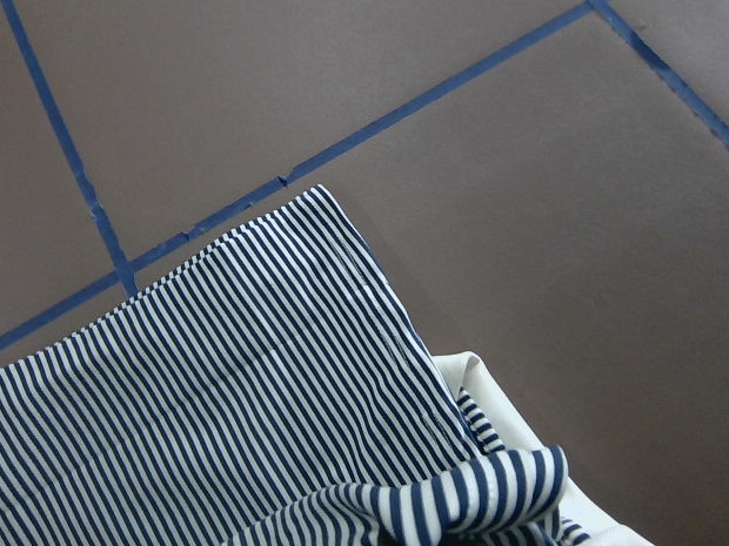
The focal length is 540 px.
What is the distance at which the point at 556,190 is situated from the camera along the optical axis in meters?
0.358

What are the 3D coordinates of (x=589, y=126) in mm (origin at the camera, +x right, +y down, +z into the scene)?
(153, -100, 370)

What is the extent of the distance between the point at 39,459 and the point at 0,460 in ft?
0.084

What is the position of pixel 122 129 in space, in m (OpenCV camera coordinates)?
(-0.186, -0.110, 0.418)

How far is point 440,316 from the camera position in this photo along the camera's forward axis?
13.44 inches

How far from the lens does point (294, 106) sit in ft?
1.329

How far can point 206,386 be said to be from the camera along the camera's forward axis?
33.7 centimetres

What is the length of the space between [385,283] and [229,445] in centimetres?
13.5

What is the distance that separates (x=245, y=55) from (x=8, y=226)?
0.717ft

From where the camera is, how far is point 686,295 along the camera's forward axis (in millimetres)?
327

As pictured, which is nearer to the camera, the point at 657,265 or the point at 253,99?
the point at 657,265

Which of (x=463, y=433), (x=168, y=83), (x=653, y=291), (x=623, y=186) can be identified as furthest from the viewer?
(x=168, y=83)

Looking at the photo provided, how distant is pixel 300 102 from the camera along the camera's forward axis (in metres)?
0.406

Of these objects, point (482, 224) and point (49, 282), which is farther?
point (49, 282)

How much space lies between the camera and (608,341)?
0.324 metres

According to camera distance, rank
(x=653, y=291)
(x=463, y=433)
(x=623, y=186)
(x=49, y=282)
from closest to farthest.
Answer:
1. (x=463, y=433)
2. (x=653, y=291)
3. (x=623, y=186)
4. (x=49, y=282)

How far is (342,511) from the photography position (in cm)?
27.6

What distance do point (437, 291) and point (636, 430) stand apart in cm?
13.8

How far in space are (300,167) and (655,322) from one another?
252 mm

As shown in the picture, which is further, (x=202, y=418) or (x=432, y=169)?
(x=432, y=169)

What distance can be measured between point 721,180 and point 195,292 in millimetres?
346

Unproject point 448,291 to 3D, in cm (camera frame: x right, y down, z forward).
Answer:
(5.4, 1.2, 34.6)

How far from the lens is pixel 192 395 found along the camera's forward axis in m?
0.338
